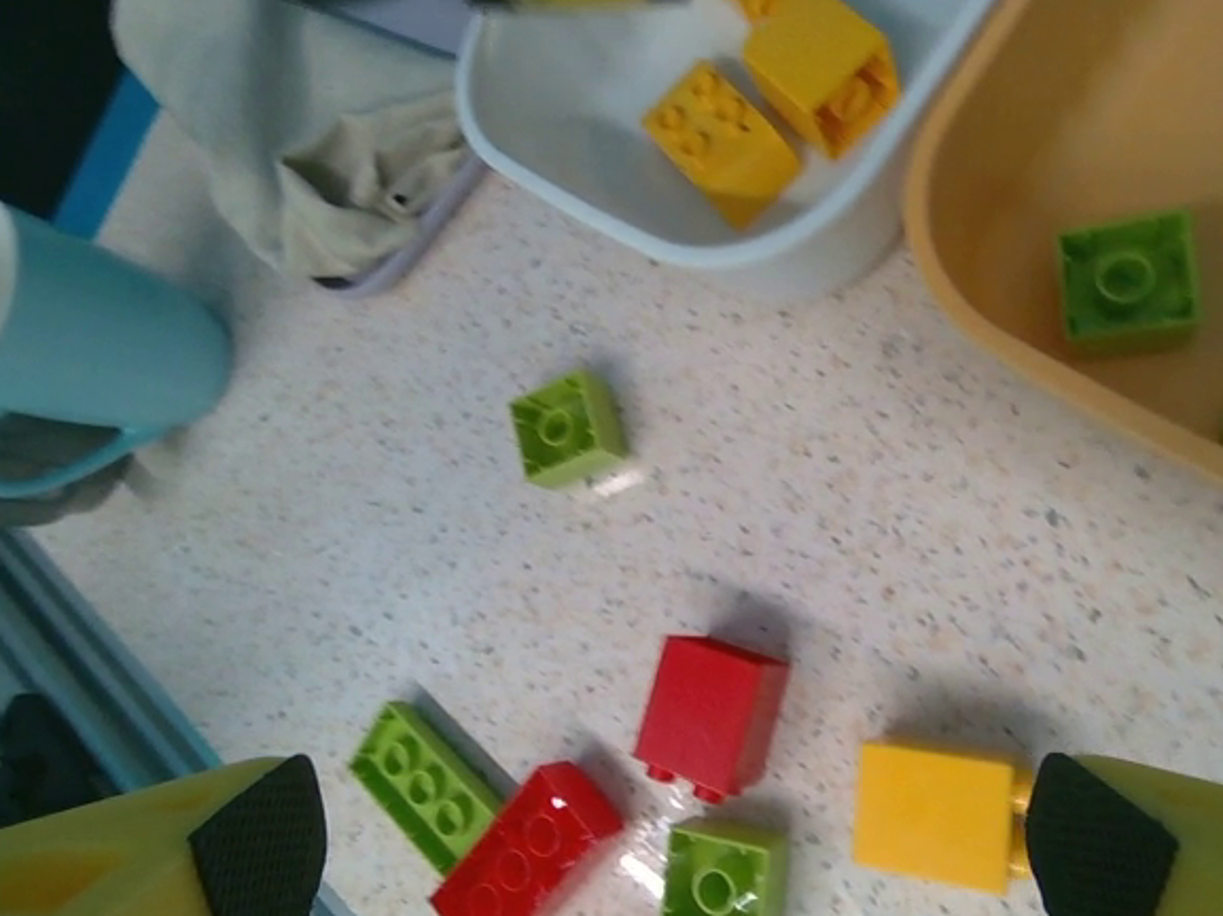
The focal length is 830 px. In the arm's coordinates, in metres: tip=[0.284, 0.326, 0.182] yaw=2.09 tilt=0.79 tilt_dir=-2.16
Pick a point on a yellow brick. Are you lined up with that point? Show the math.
Yellow brick: pixel (940, 811)
Spot straight below the gripper: (909, 723)
Offset right in the image ≈ 0.011 m
Offset up in the image ≈ -0.020 m
Image right, in the arm's axes = (cos(yaw), sin(yaw)) = (cos(2.09), sin(2.09)) = (-0.496, 0.868)
Image up, in the arm's axes = (-sin(yaw), cos(yaw)) = (-0.868, -0.496)
Move = offset right × image right + offset up × image up = 0.011 × (-0.496, 0.868) + (-0.020) × (-0.868, -0.496) = (0.012, 0.019) m
New position = tip + move = (0.284, 0.326) + (0.012, 0.019) = (0.296, 0.345) m
Distance to move = √(0.012² + 0.019²) = 0.022 m
Lined up (within 0.02 m)? 0.022 ≥ 0.02, so no
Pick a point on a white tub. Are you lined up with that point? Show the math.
White tub: pixel (558, 90)
Spot straight below the gripper: (909, 723)
Offset right in the image ≈ -0.109 m
Offset up in the image ≈ 0.233 m
Image right, in the arm's axes = (cos(yaw), sin(yaw)) = (cos(2.09), sin(2.09)) = (-0.496, 0.868)
Image up, in the arm's axes = (-sin(yaw), cos(yaw)) = (-0.868, -0.496)
Move = offset right × image right + offset up × image up = -0.109 × (-0.496, 0.868) + 0.233 × (-0.868, -0.496) = (-0.148, -0.210) m
New position = tip + move = (0.284, 0.326) + (-0.148, -0.210) = (0.136, 0.116) m
Distance to move = √((-0.148)² + (-0.210)²) = 0.257 m
Lined up (within 0.02 m)? 0.257 ≥ 0.02, so no
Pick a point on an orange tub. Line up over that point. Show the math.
Orange tub: pixel (1113, 94)
Spot straight below the gripper: (909, 723)
Offset right in the image ≈ 0.075 m
Offset up in the image ≈ 0.183 m
Image right, in the arm's axes = (cos(yaw), sin(yaw)) = (cos(2.09), sin(2.09)) = (-0.496, 0.868)
Image up, in the arm's axes = (-sin(yaw), cos(yaw)) = (-0.868, -0.496)
Move = offset right × image right + offset up × image up = 0.075 × (-0.496, 0.868) + 0.183 × (-0.868, -0.496) = (-0.196, -0.026) m
New position = tip + move = (0.284, 0.326) + (-0.196, -0.026) = (0.088, 0.300) m
Distance to move = √((-0.196)² + (-0.026)²) = 0.198 m
Lined up to begin with (within 0.02 m)? 0.198 ≥ 0.02, so no
